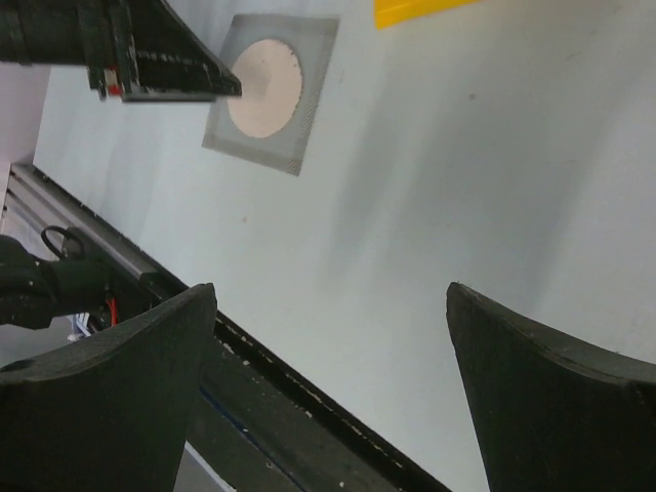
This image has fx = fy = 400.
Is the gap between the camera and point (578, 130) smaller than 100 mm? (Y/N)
N
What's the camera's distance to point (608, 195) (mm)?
225
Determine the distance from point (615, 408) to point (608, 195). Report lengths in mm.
206
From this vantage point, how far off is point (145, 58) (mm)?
265
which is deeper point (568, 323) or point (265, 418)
point (265, 418)
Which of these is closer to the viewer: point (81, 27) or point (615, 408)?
point (615, 408)
